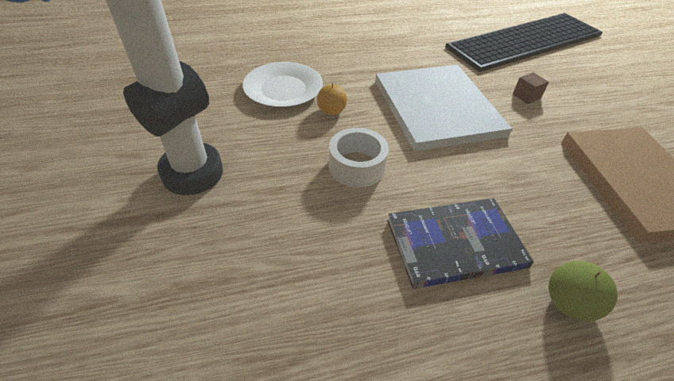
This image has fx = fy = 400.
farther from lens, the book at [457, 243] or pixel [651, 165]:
pixel [651, 165]
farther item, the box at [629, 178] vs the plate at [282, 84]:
the plate
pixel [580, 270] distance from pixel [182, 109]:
56.8 cm
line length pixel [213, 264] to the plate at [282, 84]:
46.1 cm
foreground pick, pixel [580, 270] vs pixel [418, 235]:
pixel [580, 270]
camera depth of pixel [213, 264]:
57.1 cm
